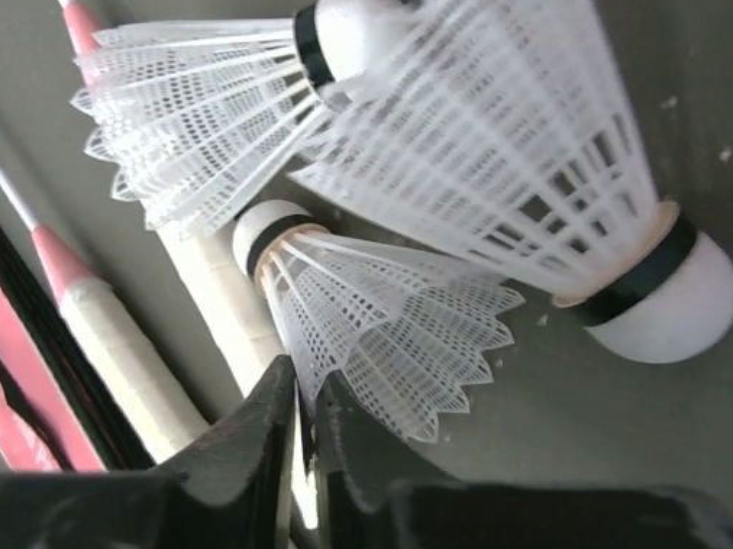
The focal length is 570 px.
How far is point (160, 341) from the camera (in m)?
0.249
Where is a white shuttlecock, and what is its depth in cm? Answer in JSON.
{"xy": [399, 317], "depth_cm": 14.1}
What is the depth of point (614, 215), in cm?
10.1
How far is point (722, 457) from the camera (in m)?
0.117
